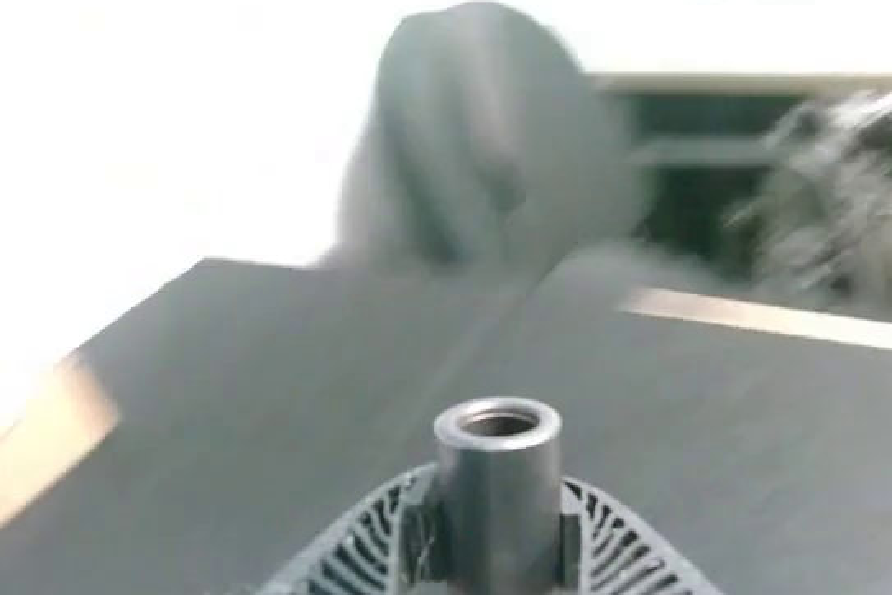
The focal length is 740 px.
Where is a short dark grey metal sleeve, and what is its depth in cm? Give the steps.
Location: (516, 561)
Edge pixels: (446, 525), (559, 525)
Span in the image = 559 - 446 = 113 px
True span ≈ 1.8 cm
Distance = focal length · true span / span in the image = 740 · 1.8 / 113 = 11.8 cm
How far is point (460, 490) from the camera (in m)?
0.11
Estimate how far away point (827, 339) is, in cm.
47.6
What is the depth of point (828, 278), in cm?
129.6
